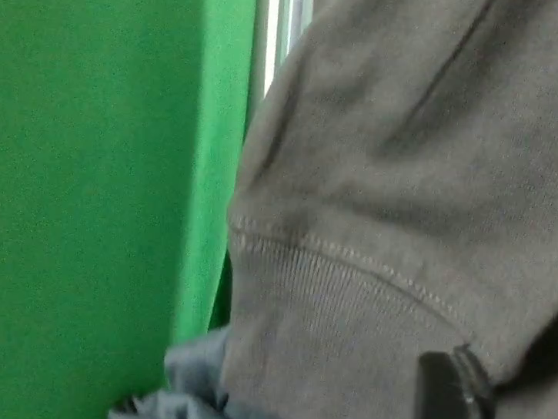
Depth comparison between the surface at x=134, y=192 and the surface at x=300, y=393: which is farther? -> surface at x=134, y=192
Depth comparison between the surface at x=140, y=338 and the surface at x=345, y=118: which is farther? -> surface at x=140, y=338
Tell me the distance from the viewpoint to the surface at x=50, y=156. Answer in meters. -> 0.233
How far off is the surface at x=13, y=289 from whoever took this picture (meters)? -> 0.237
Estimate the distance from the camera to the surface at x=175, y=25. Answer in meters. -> 0.245
